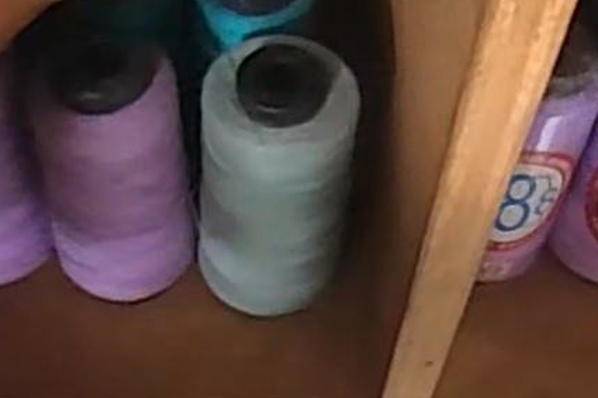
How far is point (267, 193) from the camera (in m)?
0.331
